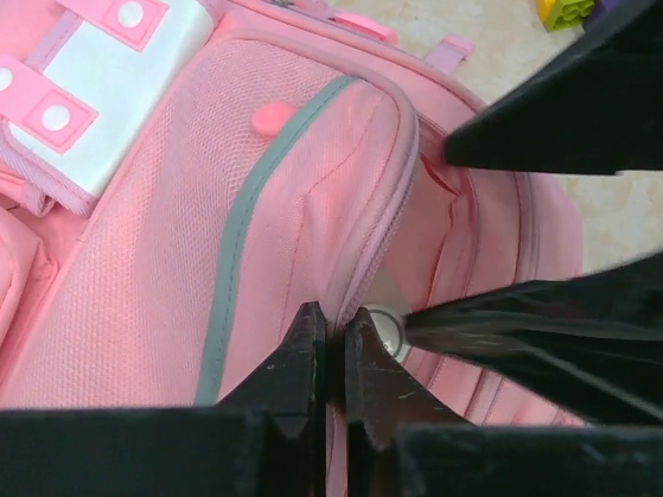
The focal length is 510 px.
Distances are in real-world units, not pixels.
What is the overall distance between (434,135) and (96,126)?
14.8 cm

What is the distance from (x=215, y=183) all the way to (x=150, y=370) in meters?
0.08

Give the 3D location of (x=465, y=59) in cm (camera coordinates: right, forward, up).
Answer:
(11.3, 43.2, 15.9)

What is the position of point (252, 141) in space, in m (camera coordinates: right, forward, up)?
(-0.028, 0.179, 0.037)

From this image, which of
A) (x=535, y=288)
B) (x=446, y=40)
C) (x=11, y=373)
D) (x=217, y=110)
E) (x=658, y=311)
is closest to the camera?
(x=658, y=311)

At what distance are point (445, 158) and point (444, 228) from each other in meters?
0.04

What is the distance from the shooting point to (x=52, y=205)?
22.4 centimetres

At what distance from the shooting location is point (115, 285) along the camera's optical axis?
207mm

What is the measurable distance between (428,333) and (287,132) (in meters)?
0.08

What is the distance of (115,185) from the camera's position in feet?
0.72

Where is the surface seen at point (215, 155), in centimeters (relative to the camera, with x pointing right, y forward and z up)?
(-4.2, 18.6, 3.3)

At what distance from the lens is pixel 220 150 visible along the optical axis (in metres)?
0.19

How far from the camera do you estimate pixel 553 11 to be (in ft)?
1.40

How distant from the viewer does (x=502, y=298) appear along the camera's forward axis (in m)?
0.12

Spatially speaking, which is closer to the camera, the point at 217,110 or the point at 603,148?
the point at 603,148

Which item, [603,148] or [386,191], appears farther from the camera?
[603,148]

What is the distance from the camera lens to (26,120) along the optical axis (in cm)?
22.7

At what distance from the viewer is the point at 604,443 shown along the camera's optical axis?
0.106 feet

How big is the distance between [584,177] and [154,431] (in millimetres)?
422

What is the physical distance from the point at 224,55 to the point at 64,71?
8.5 centimetres

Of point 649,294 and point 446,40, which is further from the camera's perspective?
point 446,40

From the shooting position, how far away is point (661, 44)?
139 millimetres

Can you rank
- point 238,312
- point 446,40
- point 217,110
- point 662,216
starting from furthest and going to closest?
point 446,40 → point 662,216 → point 217,110 → point 238,312
